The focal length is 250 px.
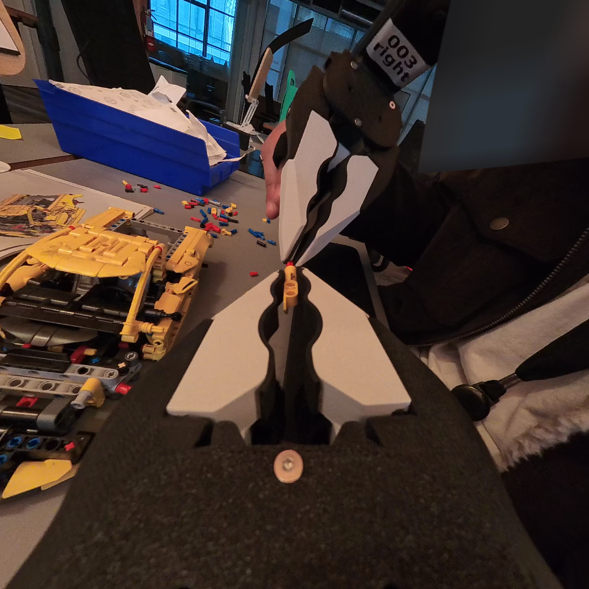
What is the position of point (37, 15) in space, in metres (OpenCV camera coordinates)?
(-0.502, -0.545, 0.483)

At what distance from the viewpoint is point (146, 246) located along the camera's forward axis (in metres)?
0.203

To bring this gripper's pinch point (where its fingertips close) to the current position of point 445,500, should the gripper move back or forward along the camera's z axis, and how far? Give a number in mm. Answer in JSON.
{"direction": "back", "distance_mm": 107}

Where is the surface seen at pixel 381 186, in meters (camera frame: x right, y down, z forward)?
(0.066, -0.082, 0.188)

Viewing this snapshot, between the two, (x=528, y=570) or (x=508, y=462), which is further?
(x=508, y=462)

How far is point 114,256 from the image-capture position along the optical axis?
18.4 cm

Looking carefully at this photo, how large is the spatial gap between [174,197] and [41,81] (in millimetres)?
255

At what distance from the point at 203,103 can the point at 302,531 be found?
111.55 inches

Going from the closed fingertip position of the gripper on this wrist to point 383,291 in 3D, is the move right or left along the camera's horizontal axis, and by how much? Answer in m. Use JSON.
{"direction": "right", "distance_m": 0.141}

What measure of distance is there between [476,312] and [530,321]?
0.159 feet

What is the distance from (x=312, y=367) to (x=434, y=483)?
1.50 inches

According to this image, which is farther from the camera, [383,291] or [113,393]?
[383,291]

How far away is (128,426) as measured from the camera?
6.0 cm

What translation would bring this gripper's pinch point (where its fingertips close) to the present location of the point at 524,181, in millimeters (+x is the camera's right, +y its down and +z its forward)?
(219, -94, 83)

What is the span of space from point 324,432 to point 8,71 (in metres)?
0.550

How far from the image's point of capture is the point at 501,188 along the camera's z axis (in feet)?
0.818

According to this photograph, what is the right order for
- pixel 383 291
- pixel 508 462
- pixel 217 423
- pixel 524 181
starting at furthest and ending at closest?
1. pixel 383 291
2. pixel 524 181
3. pixel 508 462
4. pixel 217 423

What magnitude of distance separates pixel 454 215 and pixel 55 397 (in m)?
0.384

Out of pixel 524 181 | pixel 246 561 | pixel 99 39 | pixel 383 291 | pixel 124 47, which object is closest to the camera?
pixel 246 561

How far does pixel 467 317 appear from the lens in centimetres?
26.8

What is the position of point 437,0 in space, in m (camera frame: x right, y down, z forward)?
(0.074, -0.153, 0.128)

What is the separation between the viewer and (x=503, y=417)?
0.710 ft

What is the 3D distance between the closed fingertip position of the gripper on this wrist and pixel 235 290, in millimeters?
163

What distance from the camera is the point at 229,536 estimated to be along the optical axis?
0.135 ft

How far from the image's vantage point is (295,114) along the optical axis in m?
0.160

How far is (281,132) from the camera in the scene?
7.61 inches
